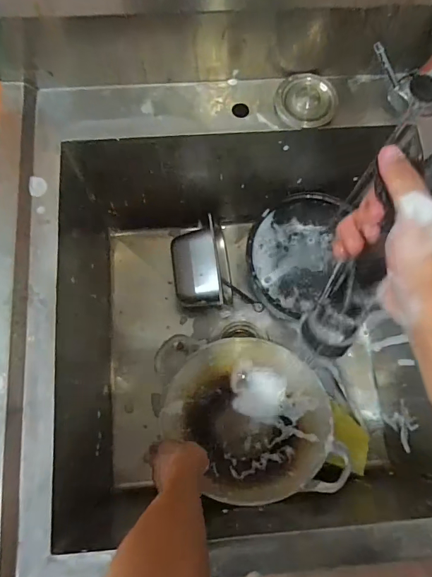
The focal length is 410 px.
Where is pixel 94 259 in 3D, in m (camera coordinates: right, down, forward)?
(-0.218, -0.053, 0.746)

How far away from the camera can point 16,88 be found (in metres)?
0.58

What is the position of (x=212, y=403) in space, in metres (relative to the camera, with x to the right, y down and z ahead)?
(-0.006, 0.210, 0.760)

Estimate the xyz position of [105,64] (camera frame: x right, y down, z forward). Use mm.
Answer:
(-155, -313, 582)

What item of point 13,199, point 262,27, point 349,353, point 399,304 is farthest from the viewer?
point 349,353

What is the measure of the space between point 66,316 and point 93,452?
220 millimetres

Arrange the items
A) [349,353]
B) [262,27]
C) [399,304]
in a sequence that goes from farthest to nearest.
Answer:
1. [349,353]
2. [262,27]
3. [399,304]

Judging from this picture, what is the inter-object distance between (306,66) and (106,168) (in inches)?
14.17

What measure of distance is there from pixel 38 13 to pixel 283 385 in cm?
65.8

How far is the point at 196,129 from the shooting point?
0.60 meters

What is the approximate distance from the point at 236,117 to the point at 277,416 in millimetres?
507

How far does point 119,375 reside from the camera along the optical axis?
30.70 inches

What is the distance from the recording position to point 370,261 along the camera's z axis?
33.0 cm

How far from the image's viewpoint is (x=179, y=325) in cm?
81.6

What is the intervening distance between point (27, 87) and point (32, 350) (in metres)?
0.37

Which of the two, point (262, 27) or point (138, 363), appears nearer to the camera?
point (262, 27)

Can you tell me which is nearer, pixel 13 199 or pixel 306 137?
pixel 13 199

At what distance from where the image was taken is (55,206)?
54.9cm

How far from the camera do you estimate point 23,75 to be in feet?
1.90

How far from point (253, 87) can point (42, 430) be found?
0.53 metres

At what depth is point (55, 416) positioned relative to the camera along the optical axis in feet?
1.57

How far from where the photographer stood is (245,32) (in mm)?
585
